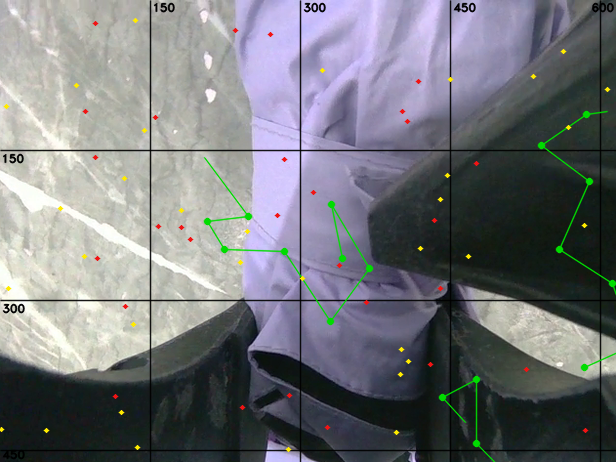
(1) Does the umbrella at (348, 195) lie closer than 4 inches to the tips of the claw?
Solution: yes
